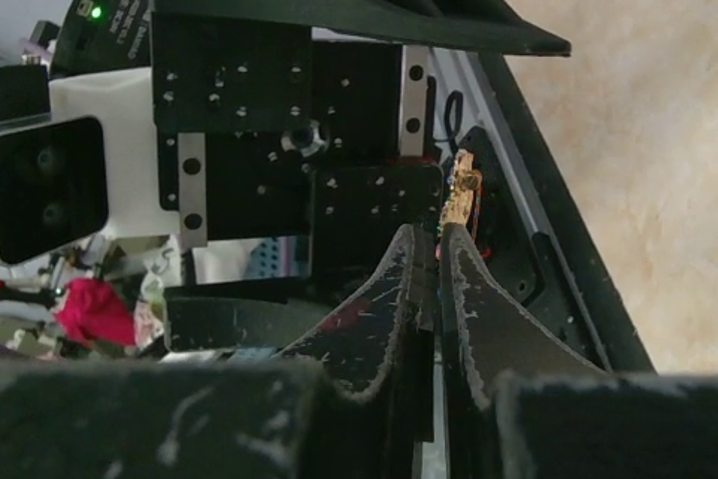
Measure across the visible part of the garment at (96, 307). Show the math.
Physical size ≈ 24.3 cm
Edge pixels: (94, 338), (99, 280)
Size in the image = √((99 - 94)² + (338 - 280)²) = 58 px
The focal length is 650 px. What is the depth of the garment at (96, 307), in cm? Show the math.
Distance from the camera = focal length × physical size / size in the image = 650 × 24.3 / 58 = 272.3 cm
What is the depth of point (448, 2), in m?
0.21
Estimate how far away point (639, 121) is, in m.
0.46
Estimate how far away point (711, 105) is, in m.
0.41
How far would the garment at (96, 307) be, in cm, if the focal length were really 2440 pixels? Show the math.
Distance from the camera = focal length × physical size / size in the image = 2440 × 24.3 / 58 = 1022.3 cm
